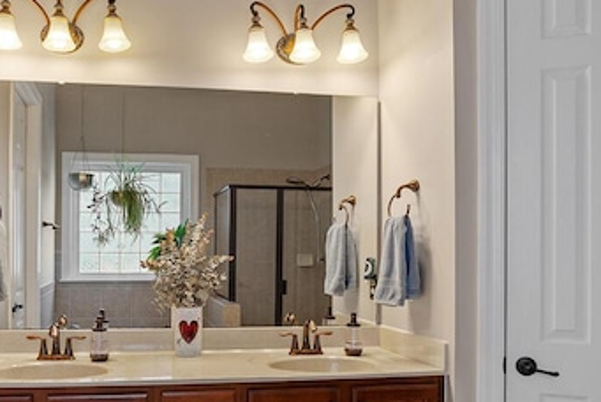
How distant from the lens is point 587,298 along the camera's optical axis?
2233 millimetres

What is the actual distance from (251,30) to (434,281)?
1.38 m

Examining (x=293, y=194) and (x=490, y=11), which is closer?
(x=490, y=11)

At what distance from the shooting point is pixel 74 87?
2.69m

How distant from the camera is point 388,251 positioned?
2619 mm

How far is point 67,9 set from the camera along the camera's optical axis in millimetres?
2664

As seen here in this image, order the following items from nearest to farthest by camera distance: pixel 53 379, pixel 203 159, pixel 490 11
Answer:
pixel 53 379 < pixel 490 11 < pixel 203 159

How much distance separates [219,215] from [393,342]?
991mm

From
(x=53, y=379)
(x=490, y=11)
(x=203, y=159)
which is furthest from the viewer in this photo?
(x=203, y=159)

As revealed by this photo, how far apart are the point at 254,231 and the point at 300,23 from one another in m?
0.98

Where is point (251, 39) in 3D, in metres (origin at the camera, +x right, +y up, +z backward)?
(-0.24, 0.73, -2.83)

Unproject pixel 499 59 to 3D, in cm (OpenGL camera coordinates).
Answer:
(70, 50, -237)

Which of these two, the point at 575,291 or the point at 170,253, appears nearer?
the point at 575,291

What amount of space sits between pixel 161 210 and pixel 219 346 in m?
0.70

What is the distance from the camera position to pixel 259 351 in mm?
2767

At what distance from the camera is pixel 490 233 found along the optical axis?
7.59 feet

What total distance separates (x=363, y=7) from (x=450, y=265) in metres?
1.38

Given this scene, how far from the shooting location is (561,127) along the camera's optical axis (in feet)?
7.60

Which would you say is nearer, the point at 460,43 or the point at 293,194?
the point at 460,43

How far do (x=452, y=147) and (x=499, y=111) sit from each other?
7.7 inches

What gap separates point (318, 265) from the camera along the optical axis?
9.68 feet

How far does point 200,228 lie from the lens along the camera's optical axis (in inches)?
109

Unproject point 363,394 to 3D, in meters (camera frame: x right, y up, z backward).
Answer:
(0.24, -0.73, -2.29)
